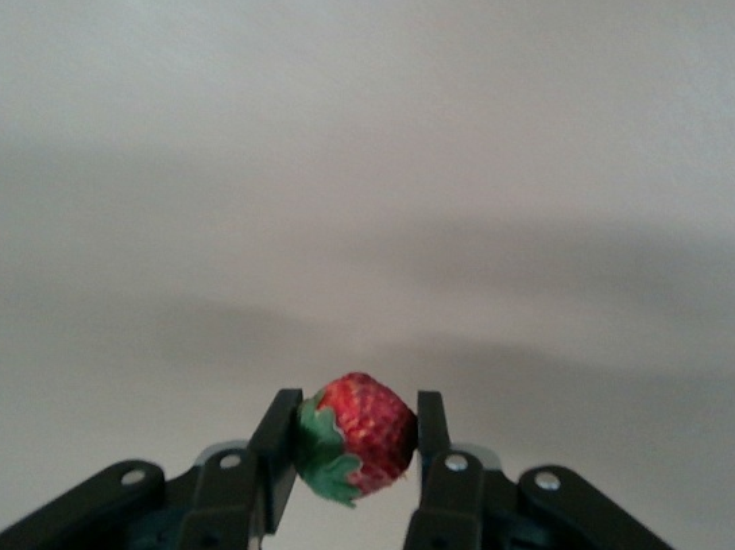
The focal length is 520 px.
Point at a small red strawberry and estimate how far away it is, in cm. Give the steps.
Position in the image: (355, 428)
Opposite edges: (305, 479), (400, 397)
Apparent span = sqrt((400 - 305)**2 + (479 - 397)**2) = 125 px
Real span ~ 3.3 cm
Depth = focal length * real span / apparent span = 520 * 3.3 / 125 = 13.7 cm
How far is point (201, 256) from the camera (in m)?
0.238
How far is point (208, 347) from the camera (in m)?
0.247
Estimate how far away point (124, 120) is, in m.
0.228
